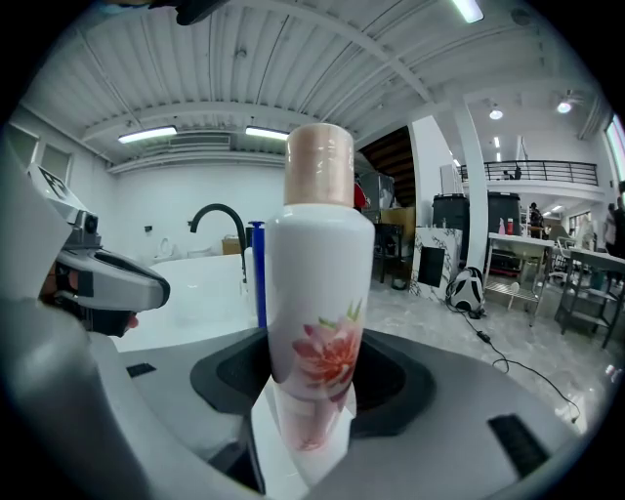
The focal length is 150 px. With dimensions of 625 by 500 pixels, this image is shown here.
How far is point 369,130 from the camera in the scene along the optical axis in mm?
2248

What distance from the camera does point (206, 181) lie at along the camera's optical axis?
2748mm

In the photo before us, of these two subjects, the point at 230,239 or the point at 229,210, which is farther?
the point at 230,239

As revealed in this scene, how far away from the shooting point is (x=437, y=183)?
2.243 metres

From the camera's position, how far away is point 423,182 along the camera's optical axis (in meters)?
1.953

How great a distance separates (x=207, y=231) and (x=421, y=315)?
3995 mm

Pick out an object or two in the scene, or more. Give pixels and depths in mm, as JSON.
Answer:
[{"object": "bottle", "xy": [317, 294], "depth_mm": 50}]

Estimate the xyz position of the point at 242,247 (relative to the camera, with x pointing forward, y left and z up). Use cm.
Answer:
(48.8, 24.9, 1.5)

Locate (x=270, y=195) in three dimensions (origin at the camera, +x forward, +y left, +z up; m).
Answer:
(3.468, 1.061, 1.397)

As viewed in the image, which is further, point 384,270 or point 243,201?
point 243,201

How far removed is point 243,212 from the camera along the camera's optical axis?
3.234m

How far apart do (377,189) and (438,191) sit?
50.86 inches

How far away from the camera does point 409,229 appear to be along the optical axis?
6.863 feet

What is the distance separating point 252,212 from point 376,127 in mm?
3176

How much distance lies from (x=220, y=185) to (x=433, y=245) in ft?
13.333

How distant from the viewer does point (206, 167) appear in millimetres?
2690

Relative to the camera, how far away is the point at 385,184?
2725mm

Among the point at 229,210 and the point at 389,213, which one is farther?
the point at 389,213
